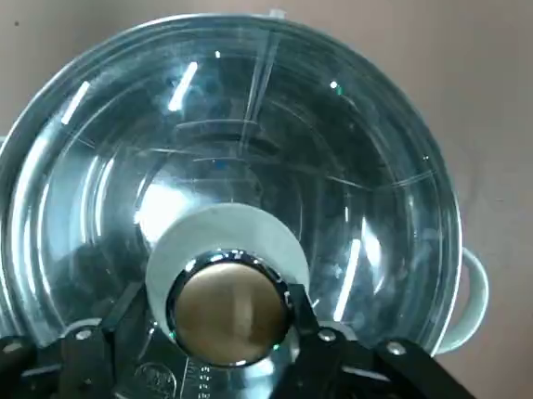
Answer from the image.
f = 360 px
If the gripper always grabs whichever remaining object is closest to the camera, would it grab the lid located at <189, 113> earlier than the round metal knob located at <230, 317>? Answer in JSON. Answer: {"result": "no"}
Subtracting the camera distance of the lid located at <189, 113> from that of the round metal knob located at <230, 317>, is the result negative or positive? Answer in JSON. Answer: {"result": "negative"}
